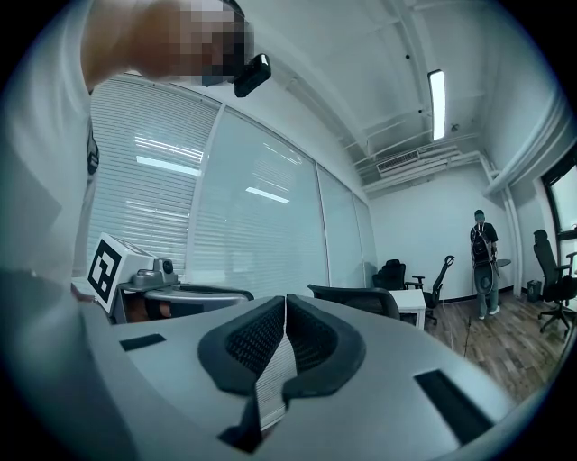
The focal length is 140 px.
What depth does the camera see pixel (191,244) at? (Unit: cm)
53.2 centimeters
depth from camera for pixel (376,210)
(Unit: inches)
114.5 inches
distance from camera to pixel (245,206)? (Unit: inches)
30.5 inches
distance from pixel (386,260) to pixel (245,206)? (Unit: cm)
320.7 centimeters
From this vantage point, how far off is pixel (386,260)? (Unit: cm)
265.0 centimeters
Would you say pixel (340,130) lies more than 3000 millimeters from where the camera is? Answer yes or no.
no
